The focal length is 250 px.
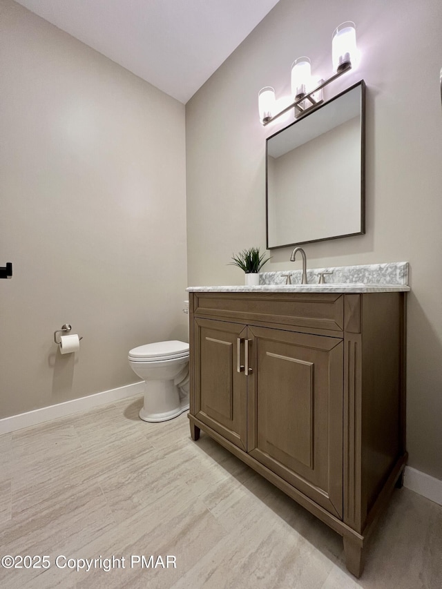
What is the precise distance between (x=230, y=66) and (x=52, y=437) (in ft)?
9.27

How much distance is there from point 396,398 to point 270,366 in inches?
21.1

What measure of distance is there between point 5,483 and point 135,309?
1.23 meters

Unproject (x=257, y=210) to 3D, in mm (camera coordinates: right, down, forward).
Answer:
(258, -583, 1733)

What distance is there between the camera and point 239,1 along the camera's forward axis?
1.55 metres

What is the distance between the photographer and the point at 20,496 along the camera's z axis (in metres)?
1.05

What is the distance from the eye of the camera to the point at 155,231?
2.20 m

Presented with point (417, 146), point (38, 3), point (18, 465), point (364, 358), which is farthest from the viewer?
point (38, 3)

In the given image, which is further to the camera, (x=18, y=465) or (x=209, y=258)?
(x=209, y=258)

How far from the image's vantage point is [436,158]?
988 mm

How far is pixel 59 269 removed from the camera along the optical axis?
1.71 metres

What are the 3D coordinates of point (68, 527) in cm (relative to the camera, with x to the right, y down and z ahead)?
(-56, 85, 91)

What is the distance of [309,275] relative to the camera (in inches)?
54.1

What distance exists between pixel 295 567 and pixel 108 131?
8.64ft

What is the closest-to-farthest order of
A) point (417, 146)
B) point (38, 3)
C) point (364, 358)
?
point (364, 358)
point (417, 146)
point (38, 3)

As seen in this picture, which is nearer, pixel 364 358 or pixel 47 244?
pixel 364 358

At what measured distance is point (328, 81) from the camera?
1209mm

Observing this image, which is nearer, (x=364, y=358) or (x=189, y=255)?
(x=364, y=358)

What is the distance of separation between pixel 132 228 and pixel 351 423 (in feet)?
6.46

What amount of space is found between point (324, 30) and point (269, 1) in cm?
55

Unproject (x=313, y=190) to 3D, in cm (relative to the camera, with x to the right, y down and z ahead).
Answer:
(52, -58, 139)

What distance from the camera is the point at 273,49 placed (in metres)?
1.58

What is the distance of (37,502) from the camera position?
102cm
